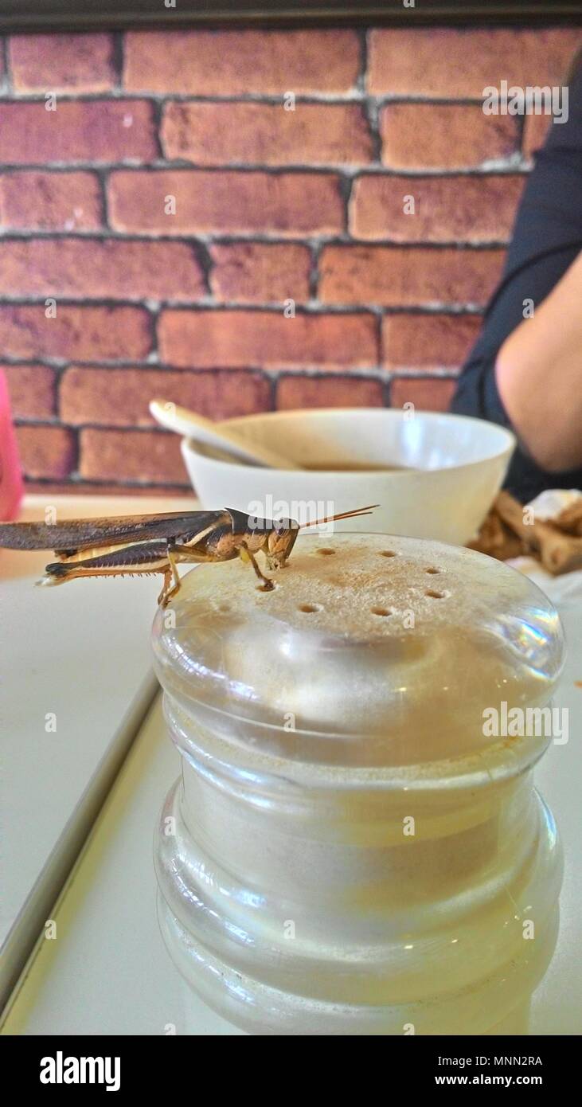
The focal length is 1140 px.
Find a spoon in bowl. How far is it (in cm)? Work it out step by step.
Position in the image: (217, 436)
Endpoints: (150, 406), (300, 468)
Apparent span = √((300 - 150)² + (468 - 406)²) = 162 px
Real span ≈ 6.1 cm
Distance = focal length × real span / apparent span = 1140 × 6.1 / 162 = 42.9 cm
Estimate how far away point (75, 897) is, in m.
0.260
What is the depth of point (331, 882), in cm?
23.3
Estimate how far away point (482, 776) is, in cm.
22.9
